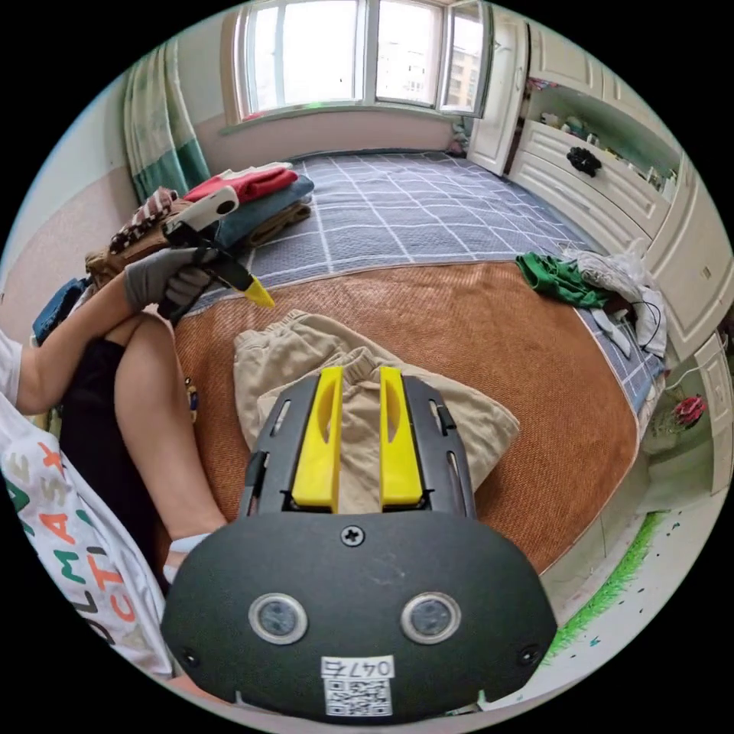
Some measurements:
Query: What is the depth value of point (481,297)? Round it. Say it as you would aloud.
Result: Sixteen inches.
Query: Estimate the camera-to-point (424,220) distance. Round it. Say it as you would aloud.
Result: Twenty-two inches.
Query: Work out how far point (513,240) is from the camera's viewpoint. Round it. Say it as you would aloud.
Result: Twenty-two inches.
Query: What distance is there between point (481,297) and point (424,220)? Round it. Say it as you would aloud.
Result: Fourteen inches.
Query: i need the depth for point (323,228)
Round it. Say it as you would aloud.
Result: Twenty inches.
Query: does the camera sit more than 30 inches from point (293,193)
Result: No.
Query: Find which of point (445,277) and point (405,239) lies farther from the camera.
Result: Point (405,239).
